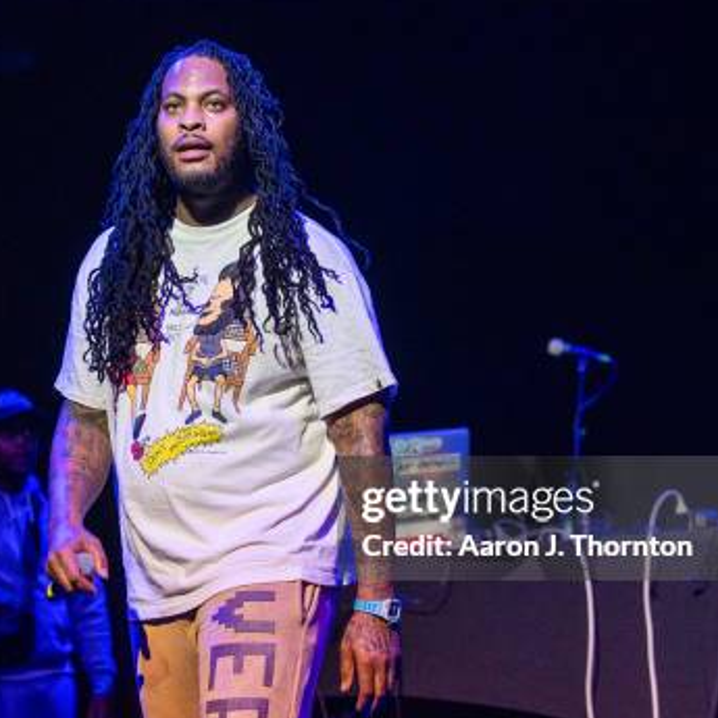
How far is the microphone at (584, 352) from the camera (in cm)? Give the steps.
Edges: (546, 348), (613, 358)
Physical size across the view ~ 29.6 cm
Size in the image = sqrt((613 - 546)**2 + (358 - 348)**2) = 68 px
Focal length ~ 1610 px
Depth = focal length * physical size / size in the image = 1610 * 29.6 / 68 = 700.8 cm
